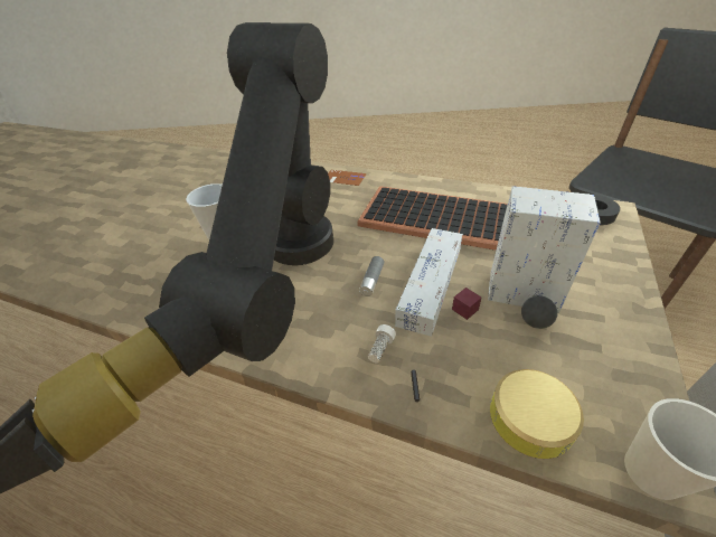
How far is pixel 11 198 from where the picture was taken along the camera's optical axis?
0.84 m

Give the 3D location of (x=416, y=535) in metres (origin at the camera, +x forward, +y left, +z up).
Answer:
(0.943, -0.148, -0.672)

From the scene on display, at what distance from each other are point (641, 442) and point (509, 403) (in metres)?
0.11

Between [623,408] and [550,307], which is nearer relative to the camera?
[623,408]

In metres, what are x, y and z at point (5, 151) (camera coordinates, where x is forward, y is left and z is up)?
(1.047, 0.987, 0.327)

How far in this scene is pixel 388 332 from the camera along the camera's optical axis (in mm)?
474

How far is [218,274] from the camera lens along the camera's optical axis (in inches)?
13.87

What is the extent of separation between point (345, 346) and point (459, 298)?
0.17 m

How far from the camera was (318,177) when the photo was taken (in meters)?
0.56

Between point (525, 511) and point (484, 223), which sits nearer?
point (484, 223)

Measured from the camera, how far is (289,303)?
39.5 centimetres

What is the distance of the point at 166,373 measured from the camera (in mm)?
324

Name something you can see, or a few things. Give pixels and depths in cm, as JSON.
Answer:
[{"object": "cube", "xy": [467, 303], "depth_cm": 49.9}, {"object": "card", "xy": [346, 177], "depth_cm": 82.6}, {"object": "box", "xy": [542, 245], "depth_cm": 45.1}, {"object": "bolt", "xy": [382, 342], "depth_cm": 46.8}]

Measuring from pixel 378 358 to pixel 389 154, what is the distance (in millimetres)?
2264

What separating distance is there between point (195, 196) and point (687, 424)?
0.69 meters

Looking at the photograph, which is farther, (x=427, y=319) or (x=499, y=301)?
(x=499, y=301)

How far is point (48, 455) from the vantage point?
0.24 m

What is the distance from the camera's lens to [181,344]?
1.058 ft
